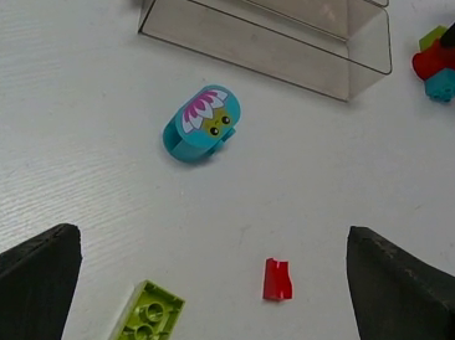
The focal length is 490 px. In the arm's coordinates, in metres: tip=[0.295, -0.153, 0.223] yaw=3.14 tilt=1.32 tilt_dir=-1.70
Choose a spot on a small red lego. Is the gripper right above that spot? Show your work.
Small red lego: pixel (277, 276)
Going straight down, the gripper lands at: (82, 320)
Gap right in the picture ≈ 0.145 m
Gap up in the picture ≈ 0.041 m
Picture right, in the arm's axes = (cos(yaw), sin(yaw)) = (cos(3.14), sin(3.14)) = (-1.000, 0.002)
Picture up, in the arm's axes = (-sin(yaw), cos(yaw)) = (-0.002, -1.000)
Move = gap right × picture right + gap up × picture up = 0.145 × (-1.000, 0.002) + 0.041 × (-0.002, -1.000) = (-0.145, -0.041) m
New position = tip + move = (0.295, -0.153) + (-0.145, -0.041) = (0.150, -0.194) m
Distance to move = √((-0.145)² + (-0.041)²) = 0.151 m
Lined up (within 0.02 m)? 0.151 ≥ 0.02, so no
